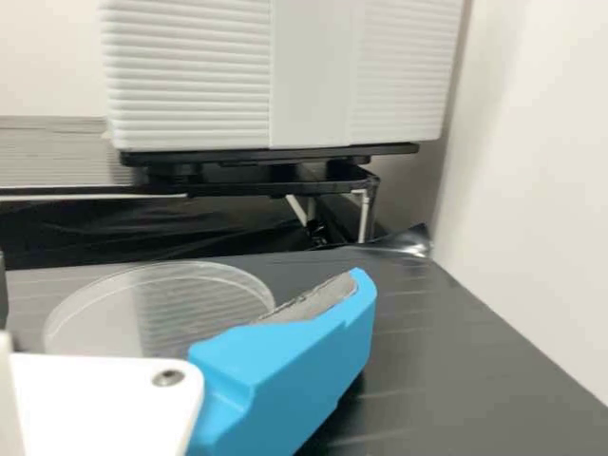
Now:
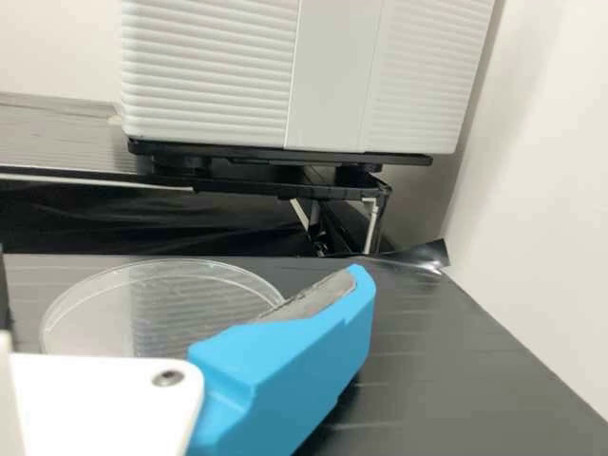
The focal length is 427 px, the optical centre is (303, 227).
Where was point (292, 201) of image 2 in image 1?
[288, 198]
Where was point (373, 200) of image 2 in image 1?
[363, 192]
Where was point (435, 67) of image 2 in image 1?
[412, 57]
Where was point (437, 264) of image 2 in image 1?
[420, 248]
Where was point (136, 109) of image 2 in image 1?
[123, 123]
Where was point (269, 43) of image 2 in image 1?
[246, 48]
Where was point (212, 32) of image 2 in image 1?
[190, 43]
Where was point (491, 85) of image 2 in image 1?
[469, 70]
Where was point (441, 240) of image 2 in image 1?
[423, 224]
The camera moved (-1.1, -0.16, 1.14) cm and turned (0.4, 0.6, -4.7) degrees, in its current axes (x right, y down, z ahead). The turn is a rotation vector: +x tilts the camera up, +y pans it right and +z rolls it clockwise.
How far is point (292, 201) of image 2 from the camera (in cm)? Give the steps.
Match in image 1: (288, 198)
Lens distortion: small
Corrected for the turn = (288, 198) rotated by (-0.4, -0.6, 4.7) degrees = (286, 200)
Parallax in x = 286 - 292 = -6 px, too small to triangulate
Depth by eye ≈ 87.8 cm
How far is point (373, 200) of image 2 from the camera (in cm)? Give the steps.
Match in image 1: (363, 192)
Lens distortion: small
Corrected for the turn = (363, 192) rotated by (-0.4, -0.6, 4.7) degrees = (361, 200)
Parallax in x = 361 - 373 = -12 px
Pixels from centre = 361 - 303 = 58 px
Depth = (focal length × move right - pixels from centre × move ahead) / parallax = (427 × (-1.1) - 58 × 1.14) / (-12) = (-469.7 - 66.12) / (-12) = -535.82 / (-12) = 44.7 cm
